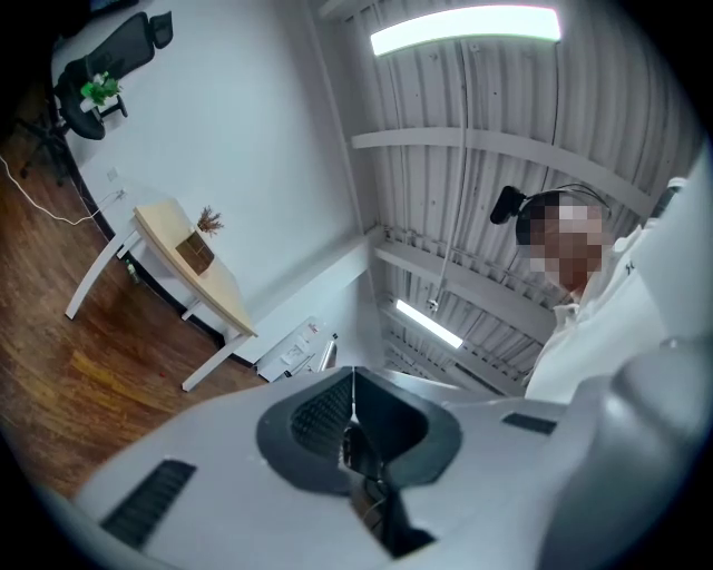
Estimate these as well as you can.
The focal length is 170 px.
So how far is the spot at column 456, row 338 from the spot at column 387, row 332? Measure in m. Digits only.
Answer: 3.00
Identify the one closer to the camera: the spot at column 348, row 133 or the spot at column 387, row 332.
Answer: spot at column 348, row 133
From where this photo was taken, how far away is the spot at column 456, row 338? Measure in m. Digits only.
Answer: 2.01
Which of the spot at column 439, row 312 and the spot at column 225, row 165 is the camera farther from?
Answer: spot at column 439, row 312
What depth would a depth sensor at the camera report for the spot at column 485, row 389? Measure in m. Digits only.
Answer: 2.52
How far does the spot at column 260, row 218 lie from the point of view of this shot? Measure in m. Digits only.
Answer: 1.52
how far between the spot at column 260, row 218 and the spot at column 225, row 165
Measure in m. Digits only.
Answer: 0.61
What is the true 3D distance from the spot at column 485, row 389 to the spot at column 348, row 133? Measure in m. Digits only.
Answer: 4.71
